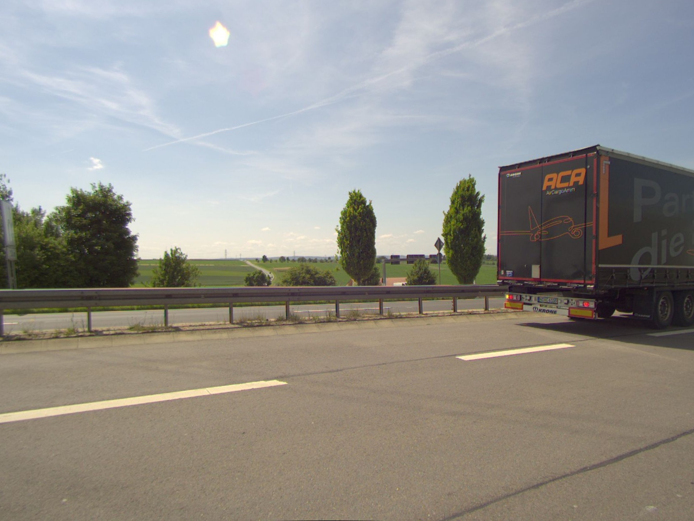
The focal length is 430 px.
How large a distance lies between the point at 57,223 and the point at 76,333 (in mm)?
32312

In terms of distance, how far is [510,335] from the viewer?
8.84 meters

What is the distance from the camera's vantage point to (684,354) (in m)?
7.55

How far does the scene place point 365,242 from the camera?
99.8 ft

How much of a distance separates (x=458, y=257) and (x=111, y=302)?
3072 cm

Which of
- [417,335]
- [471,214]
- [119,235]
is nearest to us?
[417,335]

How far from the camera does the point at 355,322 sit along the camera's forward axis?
9.81 m

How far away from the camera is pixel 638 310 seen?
10.8 m

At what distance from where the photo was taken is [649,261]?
10.5m

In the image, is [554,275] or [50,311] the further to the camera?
[50,311]

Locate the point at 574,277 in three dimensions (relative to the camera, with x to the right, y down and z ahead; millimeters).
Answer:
(5033, 371, 9648)

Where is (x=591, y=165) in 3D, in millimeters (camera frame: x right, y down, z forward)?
(5249, -1959, 9376)

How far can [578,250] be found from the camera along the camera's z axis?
31.1ft

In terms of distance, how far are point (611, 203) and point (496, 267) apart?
2.99 metres

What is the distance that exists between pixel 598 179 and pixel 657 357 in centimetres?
391

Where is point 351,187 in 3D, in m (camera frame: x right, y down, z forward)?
(0.27, -5.06, 31.13)

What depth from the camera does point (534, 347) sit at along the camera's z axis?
7673mm

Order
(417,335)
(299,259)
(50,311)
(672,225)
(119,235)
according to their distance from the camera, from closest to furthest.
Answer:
(417,335) → (672,225) → (50,311) → (119,235) → (299,259)

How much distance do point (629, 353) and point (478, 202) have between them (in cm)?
2925

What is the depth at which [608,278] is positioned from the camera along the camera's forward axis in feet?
31.4

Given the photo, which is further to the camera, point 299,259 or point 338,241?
point 299,259

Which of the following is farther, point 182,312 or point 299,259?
point 299,259

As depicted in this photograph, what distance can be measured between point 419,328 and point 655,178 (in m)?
6.83
